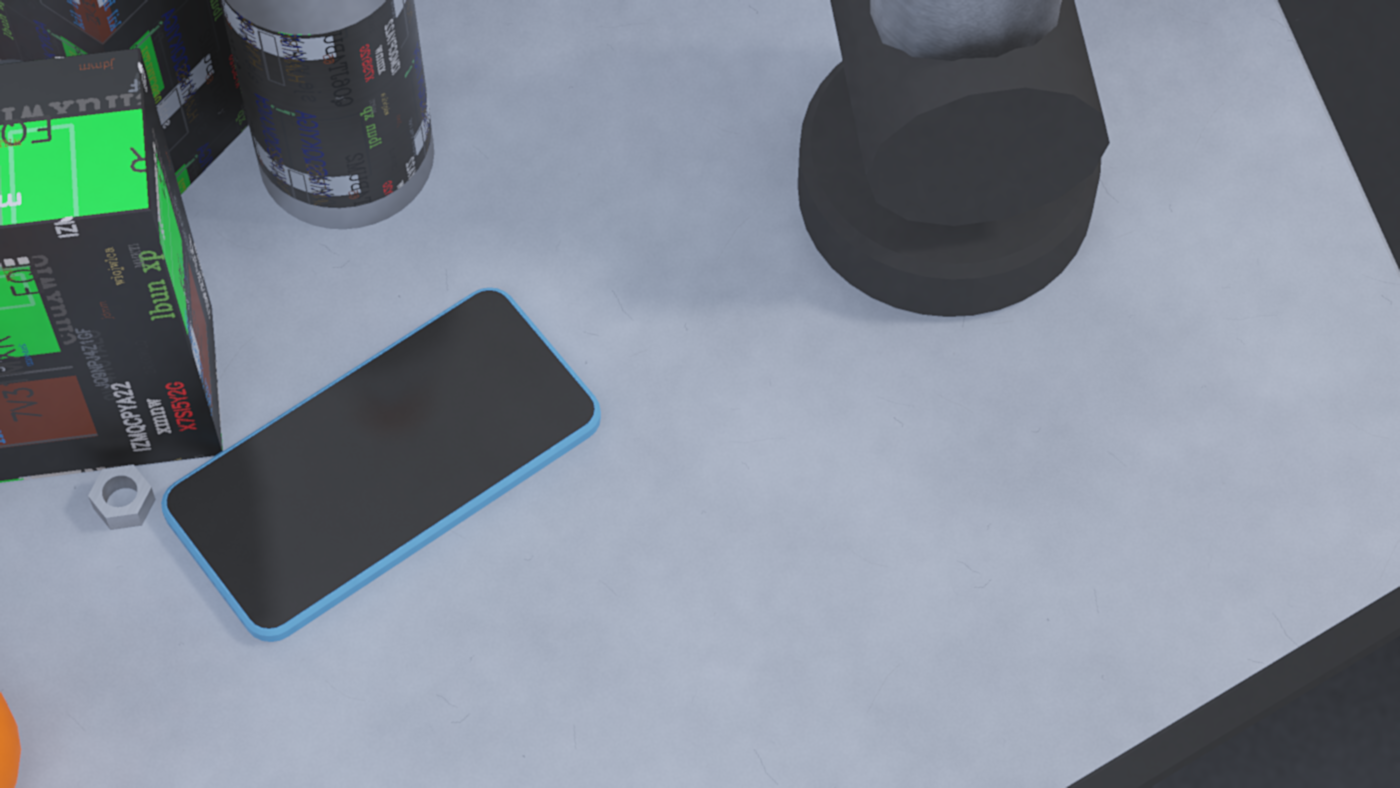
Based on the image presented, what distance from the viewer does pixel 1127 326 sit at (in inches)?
44.57

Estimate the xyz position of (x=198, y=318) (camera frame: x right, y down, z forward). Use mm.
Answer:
(-174, -26, 1075)

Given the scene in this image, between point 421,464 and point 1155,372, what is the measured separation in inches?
10.50

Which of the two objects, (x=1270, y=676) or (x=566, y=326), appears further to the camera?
(x=566, y=326)

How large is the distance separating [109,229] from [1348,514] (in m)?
0.443

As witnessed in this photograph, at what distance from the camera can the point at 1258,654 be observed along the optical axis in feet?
3.510

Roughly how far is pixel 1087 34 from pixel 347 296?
0.990 ft

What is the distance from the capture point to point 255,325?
3.716ft

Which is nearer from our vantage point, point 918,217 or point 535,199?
point 918,217

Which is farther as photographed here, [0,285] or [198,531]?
[198,531]

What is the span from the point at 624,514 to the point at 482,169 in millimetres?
154

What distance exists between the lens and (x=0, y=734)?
1007 millimetres

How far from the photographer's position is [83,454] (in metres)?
1.091

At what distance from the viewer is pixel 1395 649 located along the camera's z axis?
57.5cm

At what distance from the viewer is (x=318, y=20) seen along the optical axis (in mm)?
1036

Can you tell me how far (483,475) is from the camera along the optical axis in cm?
109.4

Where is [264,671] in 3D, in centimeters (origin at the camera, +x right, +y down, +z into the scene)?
(-15.0, 9.5, 106.7)

